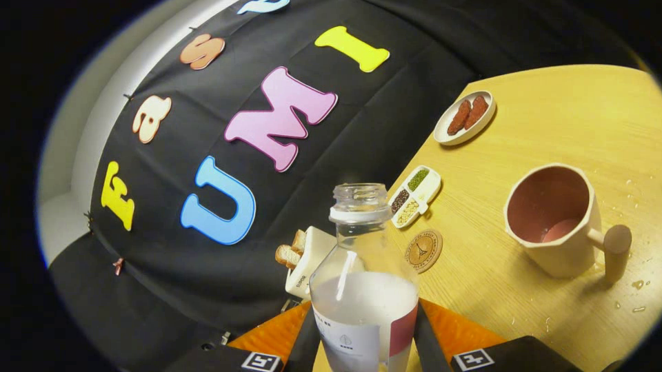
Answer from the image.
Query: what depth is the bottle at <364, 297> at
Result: 3.8 in
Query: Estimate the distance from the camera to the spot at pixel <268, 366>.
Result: 2.4 in
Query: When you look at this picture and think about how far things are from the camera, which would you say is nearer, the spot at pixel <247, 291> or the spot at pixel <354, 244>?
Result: the spot at pixel <354, 244>
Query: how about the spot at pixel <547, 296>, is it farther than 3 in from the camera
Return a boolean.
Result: true
